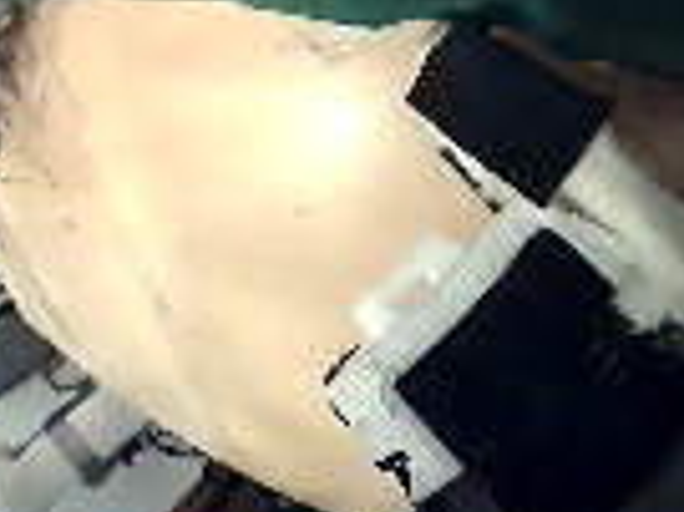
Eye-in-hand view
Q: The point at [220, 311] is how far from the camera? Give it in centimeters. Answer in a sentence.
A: The point at [220, 311] sits 19 cm from the camera.
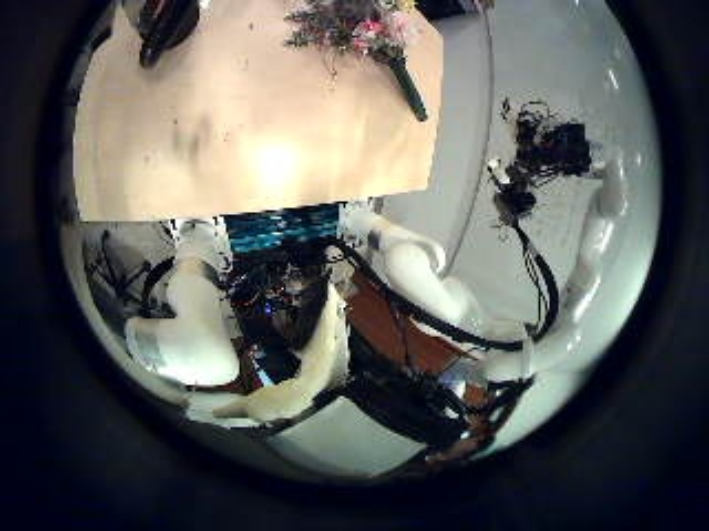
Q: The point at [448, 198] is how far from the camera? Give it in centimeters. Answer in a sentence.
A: The point at [448, 198] sits 108 cm from the camera.
